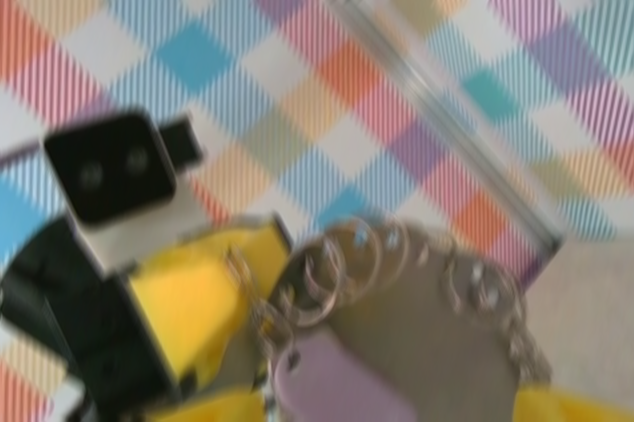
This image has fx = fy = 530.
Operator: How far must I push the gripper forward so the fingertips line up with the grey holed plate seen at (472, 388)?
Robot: around 0.044 metres
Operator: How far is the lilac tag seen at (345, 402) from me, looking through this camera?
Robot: around 0.137 metres
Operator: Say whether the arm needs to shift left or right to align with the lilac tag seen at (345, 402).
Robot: left
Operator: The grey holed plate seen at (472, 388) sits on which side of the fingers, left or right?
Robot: right
